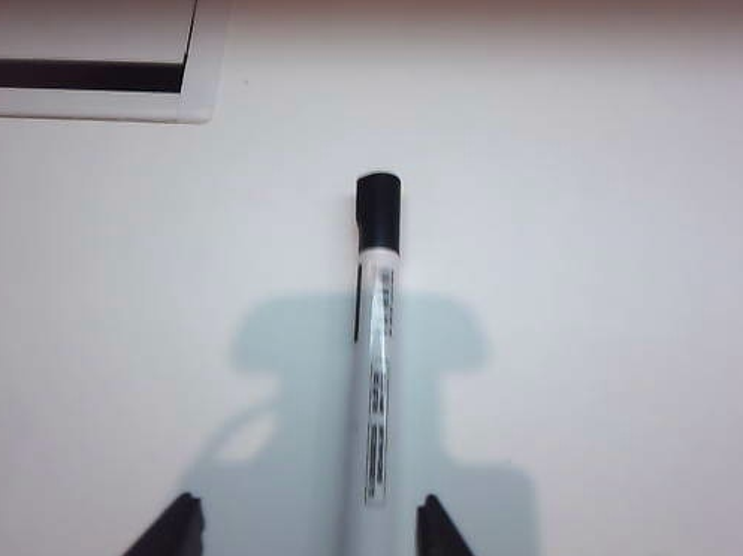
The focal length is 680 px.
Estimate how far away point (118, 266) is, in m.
0.26
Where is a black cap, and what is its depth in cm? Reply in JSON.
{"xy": [378, 189], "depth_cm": 25.2}
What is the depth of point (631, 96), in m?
0.28
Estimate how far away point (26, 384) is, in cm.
23.9
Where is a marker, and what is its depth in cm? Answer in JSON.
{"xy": [365, 532], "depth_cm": 20.9}
